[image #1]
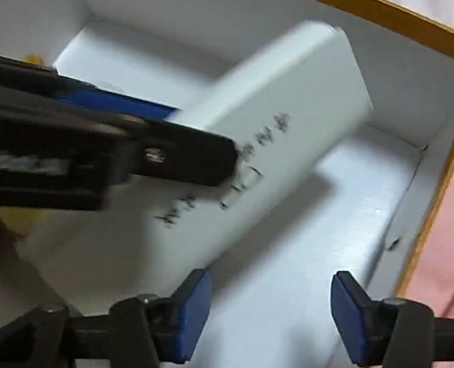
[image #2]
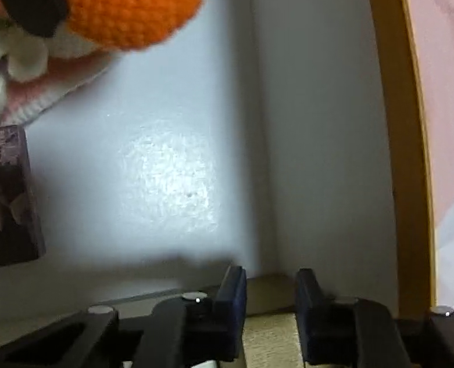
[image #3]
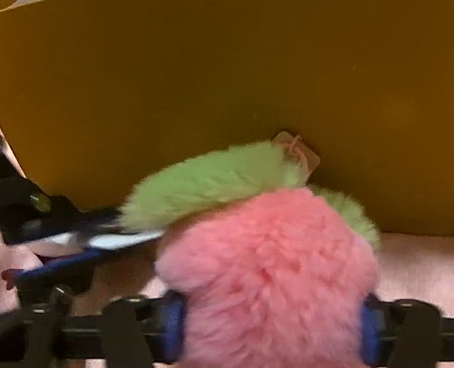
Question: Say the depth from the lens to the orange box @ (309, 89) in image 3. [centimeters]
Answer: Its depth is about 14.3 centimeters.

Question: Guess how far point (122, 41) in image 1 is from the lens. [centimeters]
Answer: 34.4 centimeters or so.

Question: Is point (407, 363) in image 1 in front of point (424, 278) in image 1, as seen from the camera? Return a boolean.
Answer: true

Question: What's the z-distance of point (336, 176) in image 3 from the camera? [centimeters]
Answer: The depth is 16.5 centimeters.

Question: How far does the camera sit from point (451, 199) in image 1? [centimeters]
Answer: It's 28.3 centimeters away.

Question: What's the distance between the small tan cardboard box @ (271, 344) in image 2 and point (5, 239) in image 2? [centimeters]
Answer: Just about 13.4 centimeters.

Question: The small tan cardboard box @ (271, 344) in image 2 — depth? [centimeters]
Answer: 19.6 centimeters.

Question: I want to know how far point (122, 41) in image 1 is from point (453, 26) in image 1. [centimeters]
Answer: Roughly 27.4 centimeters.

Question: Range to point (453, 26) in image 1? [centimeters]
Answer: Its depth is about 30.0 centimeters.

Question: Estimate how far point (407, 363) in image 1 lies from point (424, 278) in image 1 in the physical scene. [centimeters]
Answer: 22.7 centimeters or so.

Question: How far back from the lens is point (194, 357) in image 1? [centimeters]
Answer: Looks like 26.8 centimeters.

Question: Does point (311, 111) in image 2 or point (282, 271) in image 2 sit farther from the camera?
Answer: That would be point (282, 271) in image 2.

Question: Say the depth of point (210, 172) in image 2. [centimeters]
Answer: Estimated at 22.6 centimeters.

